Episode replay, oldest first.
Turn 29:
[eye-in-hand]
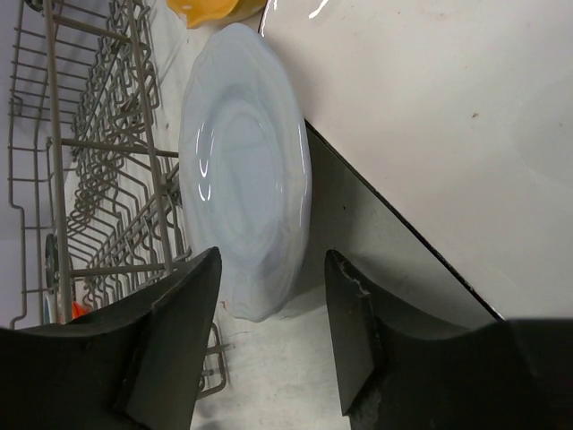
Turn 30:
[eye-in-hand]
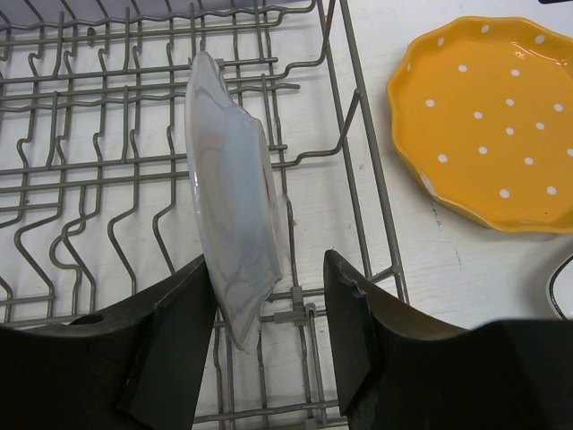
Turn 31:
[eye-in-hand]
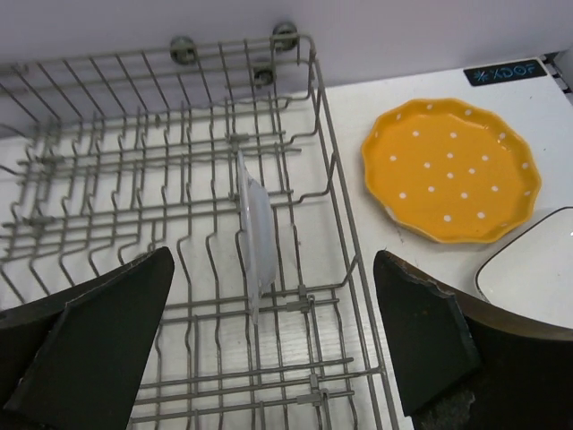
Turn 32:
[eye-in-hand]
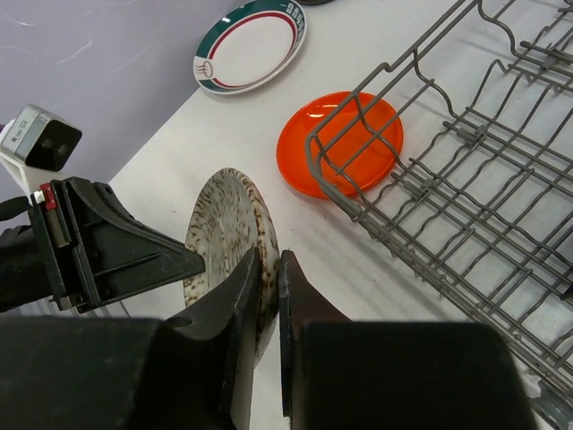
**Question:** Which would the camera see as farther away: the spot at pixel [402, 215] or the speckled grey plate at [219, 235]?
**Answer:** The spot at pixel [402, 215]

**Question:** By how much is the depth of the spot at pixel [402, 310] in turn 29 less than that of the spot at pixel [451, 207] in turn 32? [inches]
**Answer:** 10.9 inches

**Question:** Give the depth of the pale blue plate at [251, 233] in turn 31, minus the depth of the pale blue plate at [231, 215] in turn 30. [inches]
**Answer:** 4.5 inches

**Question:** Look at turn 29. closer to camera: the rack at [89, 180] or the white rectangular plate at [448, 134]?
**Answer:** The white rectangular plate

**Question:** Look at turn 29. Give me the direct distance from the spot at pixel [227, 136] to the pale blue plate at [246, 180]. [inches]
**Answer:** 1.2 inches

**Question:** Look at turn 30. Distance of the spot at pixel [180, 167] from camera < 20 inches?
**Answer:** Yes

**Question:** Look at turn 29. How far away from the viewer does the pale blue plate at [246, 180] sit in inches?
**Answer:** 7.5 inches

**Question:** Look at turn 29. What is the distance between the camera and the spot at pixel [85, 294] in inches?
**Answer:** 21.8 inches

